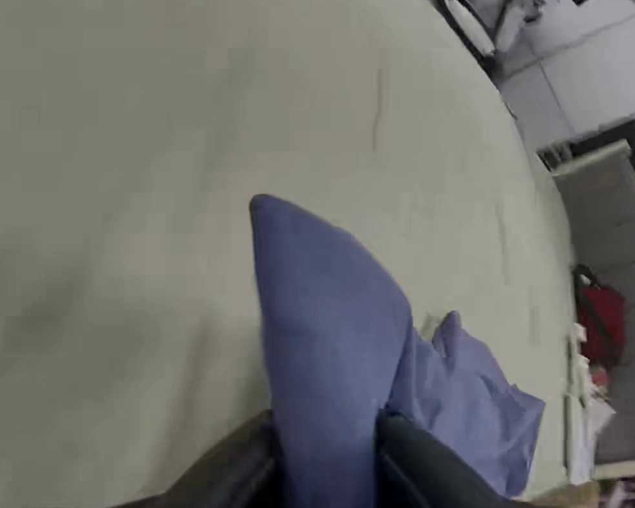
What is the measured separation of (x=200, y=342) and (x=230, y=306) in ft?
0.094

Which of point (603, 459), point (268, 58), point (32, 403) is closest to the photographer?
point (32, 403)

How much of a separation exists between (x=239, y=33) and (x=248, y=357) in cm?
26.0

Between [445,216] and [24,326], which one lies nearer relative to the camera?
[24,326]

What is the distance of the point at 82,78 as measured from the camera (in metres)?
0.173

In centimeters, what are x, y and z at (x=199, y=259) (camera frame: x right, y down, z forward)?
(-6.8, 0.4, 20.3)

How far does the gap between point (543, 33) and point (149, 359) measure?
4.140 metres

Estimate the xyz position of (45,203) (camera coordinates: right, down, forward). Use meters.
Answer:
(-0.136, -0.023, 0.149)

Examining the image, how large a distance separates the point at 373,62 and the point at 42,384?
47.5 cm

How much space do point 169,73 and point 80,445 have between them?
227mm

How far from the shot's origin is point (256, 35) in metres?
0.287

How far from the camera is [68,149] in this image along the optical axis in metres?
0.162

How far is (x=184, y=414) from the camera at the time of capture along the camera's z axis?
0.172 meters

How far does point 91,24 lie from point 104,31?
1.2cm

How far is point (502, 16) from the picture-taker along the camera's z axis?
202.6 cm

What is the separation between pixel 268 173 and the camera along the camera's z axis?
0.256m

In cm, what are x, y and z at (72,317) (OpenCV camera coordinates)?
(-11.6, 3.1, 14.8)

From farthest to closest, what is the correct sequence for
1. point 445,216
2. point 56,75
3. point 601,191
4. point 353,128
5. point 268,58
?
point 601,191
point 445,216
point 353,128
point 268,58
point 56,75

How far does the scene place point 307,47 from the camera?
0.337 meters

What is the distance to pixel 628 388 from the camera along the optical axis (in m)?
0.813

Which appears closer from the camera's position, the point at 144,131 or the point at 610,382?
the point at 144,131

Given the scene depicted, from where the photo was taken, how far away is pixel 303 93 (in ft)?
1.015

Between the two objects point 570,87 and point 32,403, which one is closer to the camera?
point 32,403
